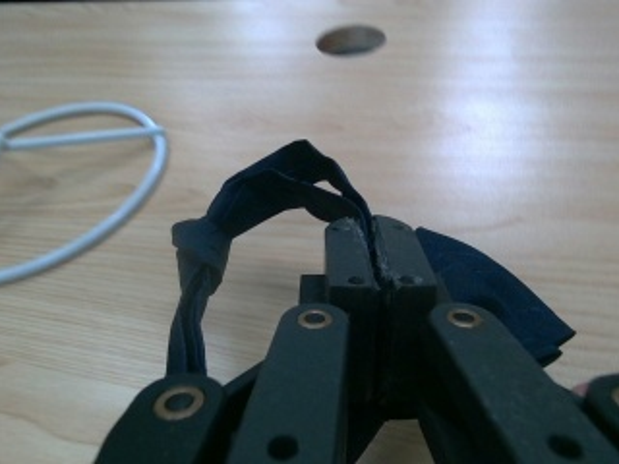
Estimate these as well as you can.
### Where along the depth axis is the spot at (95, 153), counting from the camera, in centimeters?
Roughly 24.4 cm from the viewpoint.

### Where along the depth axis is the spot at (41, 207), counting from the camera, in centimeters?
Roughly 21.9 cm from the viewpoint.

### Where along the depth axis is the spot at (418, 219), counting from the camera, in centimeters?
Roughly 17.8 cm from the viewpoint.

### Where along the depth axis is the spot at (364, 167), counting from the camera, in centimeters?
Roughly 20.5 cm from the viewpoint.

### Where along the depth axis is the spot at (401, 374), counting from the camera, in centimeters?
Roughly 8.0 cm from the viewpoint.

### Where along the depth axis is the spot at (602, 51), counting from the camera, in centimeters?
Roughly 24.5 cm from the viewpoint.

